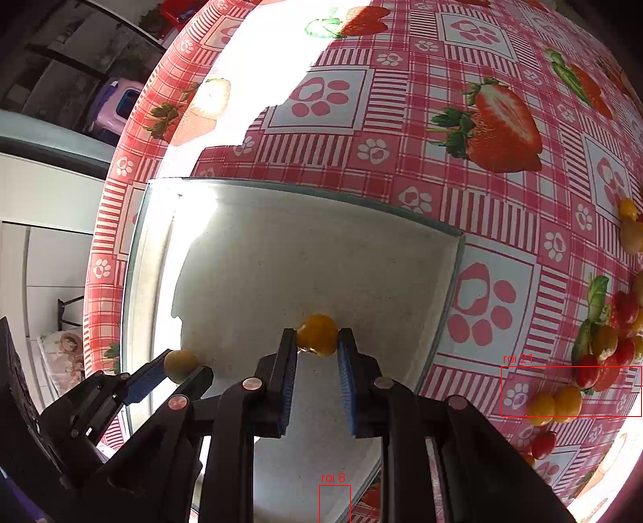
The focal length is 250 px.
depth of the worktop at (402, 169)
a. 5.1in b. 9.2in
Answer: a. 5.1in
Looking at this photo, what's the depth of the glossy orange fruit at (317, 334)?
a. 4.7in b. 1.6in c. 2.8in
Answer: a. 4.7in
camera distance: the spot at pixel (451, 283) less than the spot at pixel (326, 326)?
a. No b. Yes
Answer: b. Yes
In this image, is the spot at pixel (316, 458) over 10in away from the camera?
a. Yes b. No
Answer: b. No
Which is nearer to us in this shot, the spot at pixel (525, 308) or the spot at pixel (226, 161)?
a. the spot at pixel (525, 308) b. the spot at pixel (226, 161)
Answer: a. the spot at pixel (525, 308)
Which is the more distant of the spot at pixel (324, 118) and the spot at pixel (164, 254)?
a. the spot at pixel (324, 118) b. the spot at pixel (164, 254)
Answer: b. the spot at pixel (164, 254)
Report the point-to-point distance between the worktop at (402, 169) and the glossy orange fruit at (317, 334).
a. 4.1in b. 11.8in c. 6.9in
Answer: a. 4.1in
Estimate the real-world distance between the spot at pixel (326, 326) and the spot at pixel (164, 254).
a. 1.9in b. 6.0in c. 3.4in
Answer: b. 6.0in
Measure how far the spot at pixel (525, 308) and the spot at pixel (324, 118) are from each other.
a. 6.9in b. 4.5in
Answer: a. 6.9in
